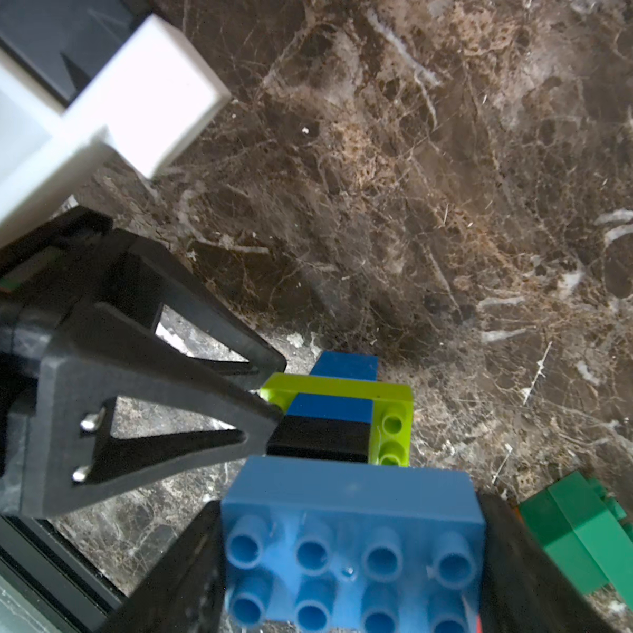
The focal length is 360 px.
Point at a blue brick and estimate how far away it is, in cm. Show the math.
Pixel: (356, 544)
Edges: (225, 539), (483, 558)
Size in the image = sqrt((483 - 225)**2 + (558 - 539)**2) = 259 px
Physical size ~ 6.0 cm
Distance = focal length * physical size / size in the image = 360 * 6.0 / 259 = 8.3 cm
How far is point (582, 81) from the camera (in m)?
0.167
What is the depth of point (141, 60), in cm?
8.2
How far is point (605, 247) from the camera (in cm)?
17.8
